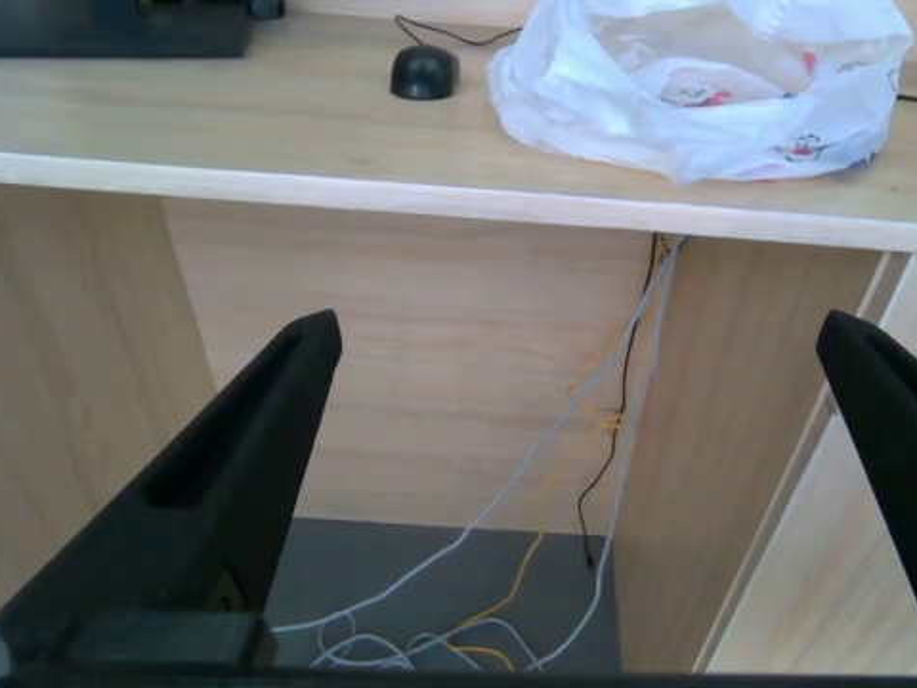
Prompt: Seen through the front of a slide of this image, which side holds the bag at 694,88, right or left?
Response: right

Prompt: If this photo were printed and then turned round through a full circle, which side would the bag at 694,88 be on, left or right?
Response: right

